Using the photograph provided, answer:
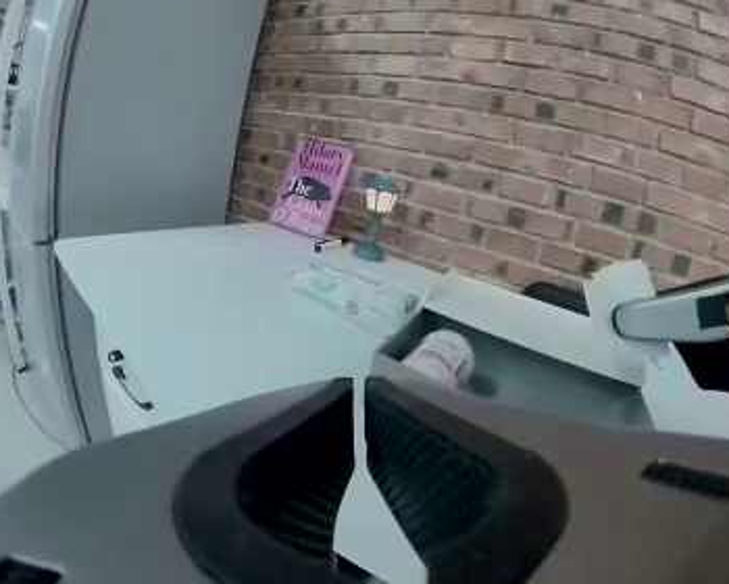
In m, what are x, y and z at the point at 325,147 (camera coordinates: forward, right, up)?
(0.733, -0.098, 0.365)

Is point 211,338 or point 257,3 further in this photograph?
point 257,3

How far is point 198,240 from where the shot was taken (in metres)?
0.56

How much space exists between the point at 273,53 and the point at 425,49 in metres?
0.48

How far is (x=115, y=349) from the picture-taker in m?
0.41

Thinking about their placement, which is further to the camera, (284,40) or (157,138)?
(284,40)

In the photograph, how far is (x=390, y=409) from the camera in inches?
3.82

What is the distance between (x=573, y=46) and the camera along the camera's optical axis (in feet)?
1.50

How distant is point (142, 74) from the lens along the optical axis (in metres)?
0.49

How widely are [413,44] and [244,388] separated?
77.2 centimetres

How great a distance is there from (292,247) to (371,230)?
0.587 feet

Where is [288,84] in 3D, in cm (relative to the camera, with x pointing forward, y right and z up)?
(76.2, -22.1, 59.0)

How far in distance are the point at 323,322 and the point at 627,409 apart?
345 mm

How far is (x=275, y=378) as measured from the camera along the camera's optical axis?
28.9cm

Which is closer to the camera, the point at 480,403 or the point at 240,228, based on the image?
the point at 480,403

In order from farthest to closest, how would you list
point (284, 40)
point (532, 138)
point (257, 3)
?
point (284, 40) → point (257, 3) → point (532, 138)

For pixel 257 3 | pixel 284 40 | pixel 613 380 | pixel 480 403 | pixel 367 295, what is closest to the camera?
pixel 480 403

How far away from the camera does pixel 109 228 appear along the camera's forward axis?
588 millimetres

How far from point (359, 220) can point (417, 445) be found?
0.73 metres

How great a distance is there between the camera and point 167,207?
70.7cm

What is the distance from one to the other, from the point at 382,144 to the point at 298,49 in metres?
0.41

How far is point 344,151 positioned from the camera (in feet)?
2.37

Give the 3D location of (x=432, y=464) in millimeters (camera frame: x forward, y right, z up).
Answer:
(80, 18, -46)
